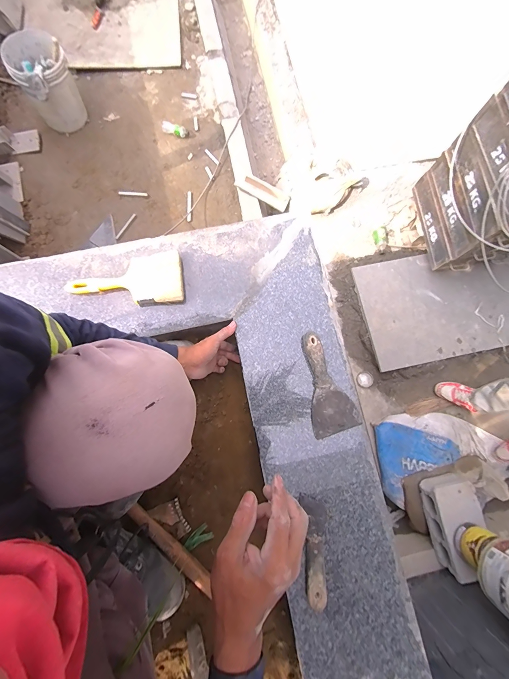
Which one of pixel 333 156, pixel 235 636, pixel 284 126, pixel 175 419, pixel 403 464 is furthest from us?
pixel 284 126

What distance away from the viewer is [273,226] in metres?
0.620

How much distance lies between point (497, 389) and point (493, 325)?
495 millimetres

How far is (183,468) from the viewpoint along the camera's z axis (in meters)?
0.586

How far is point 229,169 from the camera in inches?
72.94

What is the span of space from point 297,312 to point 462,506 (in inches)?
56.90

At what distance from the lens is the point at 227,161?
185.9 cm

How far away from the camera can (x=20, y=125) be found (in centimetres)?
193.7

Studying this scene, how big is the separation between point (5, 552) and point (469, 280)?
2111 millimetres

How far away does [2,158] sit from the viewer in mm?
1798

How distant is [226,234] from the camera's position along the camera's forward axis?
61.2cm

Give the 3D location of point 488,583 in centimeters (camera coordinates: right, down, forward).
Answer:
(84.7, 88.5, 102.0)

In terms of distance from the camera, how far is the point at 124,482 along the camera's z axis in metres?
0.202

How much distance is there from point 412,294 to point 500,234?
1.552ft

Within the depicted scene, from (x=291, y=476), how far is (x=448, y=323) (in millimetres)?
1557

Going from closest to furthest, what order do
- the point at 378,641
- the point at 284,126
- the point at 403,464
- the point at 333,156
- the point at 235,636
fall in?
the point at 235,636 < the point at 378,641 < the point at 403,464 < the point at 333,156 < the point at 284,126

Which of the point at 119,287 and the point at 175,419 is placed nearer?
the point at 175,419

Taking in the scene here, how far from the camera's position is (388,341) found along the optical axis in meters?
1.553

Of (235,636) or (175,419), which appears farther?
(235,636)

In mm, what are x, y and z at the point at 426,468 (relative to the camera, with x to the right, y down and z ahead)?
(903, 680, 1481)

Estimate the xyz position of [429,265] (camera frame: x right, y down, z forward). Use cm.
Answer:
(102.5, -43.4, 164.5)

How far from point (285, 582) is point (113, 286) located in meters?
0.558
